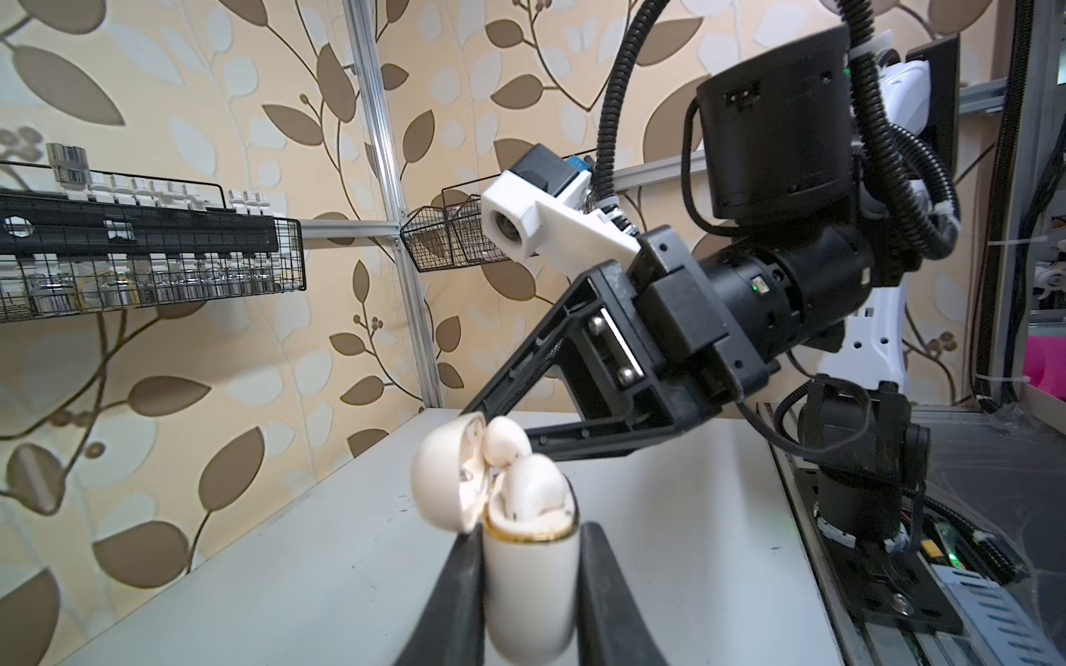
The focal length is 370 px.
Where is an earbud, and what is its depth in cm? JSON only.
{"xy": [534, 491], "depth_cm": 8.0}
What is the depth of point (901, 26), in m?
0.51
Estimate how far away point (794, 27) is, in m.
0.55
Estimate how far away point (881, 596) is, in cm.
30.4
